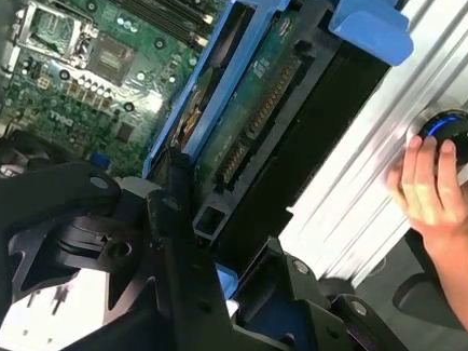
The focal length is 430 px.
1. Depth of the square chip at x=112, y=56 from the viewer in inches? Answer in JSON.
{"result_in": 17.3}
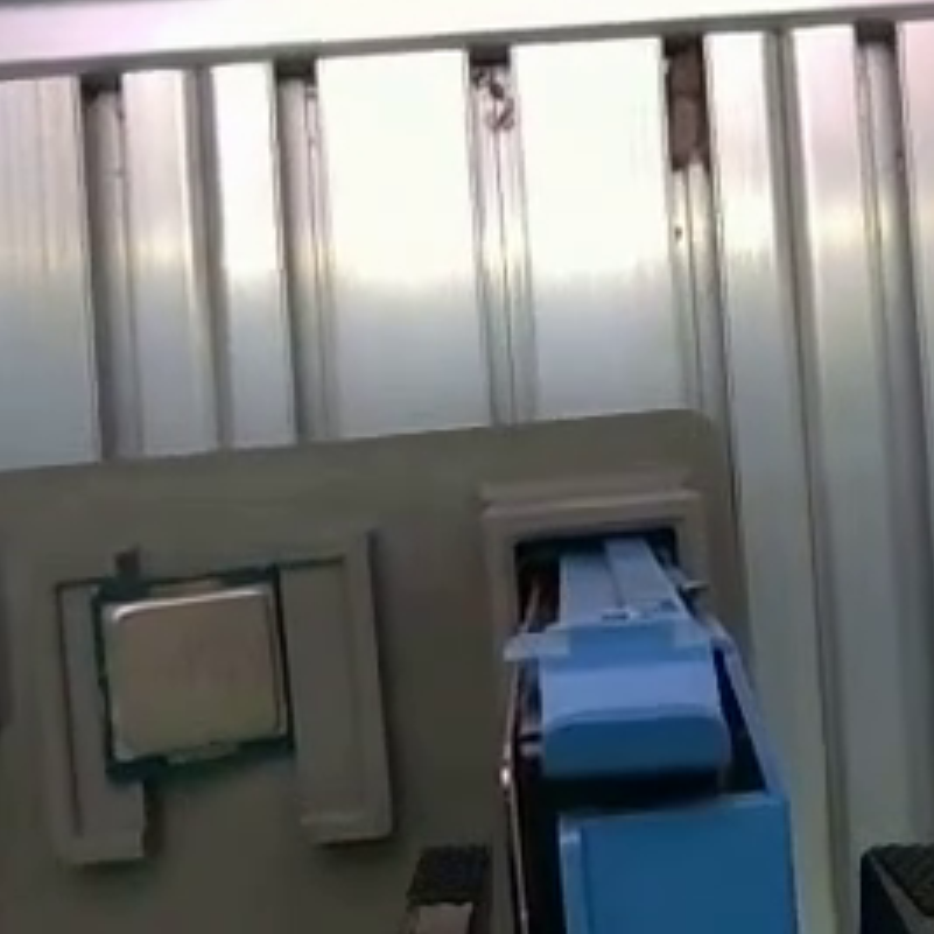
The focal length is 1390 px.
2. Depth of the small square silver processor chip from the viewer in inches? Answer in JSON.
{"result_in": 10.4}
